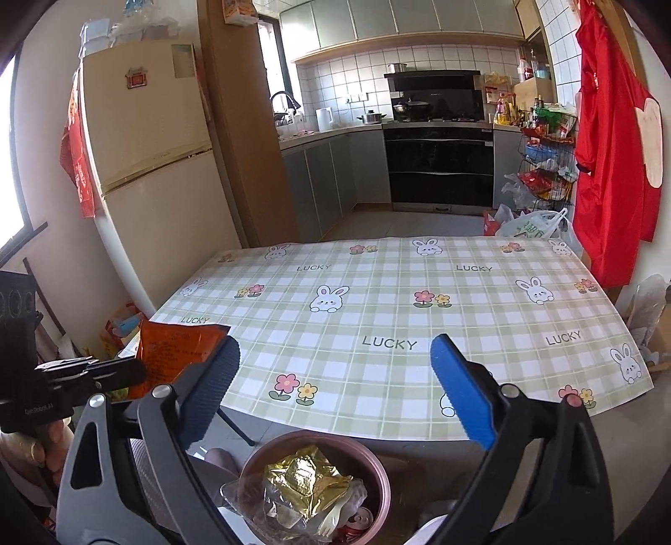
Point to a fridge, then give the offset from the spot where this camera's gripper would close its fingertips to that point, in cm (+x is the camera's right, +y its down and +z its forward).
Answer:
(151,167), offset (-59.6, -36.2, 49.8)

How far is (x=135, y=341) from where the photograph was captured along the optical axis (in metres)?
0.52

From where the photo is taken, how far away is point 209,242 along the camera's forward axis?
900mm

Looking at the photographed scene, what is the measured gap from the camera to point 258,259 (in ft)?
2.59

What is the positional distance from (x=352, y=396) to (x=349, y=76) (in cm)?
284.3

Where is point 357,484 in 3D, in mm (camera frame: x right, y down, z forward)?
(39, 393, 346)

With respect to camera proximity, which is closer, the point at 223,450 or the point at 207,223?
the point at 223,450

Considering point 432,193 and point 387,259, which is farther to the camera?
point 432,193

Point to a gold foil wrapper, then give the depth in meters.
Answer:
(305, 481), 0.328 meters

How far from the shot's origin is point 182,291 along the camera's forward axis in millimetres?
696

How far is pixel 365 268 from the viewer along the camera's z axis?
643mm

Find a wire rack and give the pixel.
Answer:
(545,167)

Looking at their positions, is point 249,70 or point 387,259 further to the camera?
point 249,70

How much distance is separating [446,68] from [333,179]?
1.64m

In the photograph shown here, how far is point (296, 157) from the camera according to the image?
140.3cm

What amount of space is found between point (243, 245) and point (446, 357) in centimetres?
109.3

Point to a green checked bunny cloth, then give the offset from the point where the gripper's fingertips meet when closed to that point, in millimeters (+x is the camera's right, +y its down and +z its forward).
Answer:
[377, 302], offset (84, 33, 394)

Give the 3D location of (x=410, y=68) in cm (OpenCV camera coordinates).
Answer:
(72.6, -195.0, 187.7)

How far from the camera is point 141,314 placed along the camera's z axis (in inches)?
37.23

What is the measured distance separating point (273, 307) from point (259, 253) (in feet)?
1.02

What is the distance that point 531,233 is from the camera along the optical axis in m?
1.02
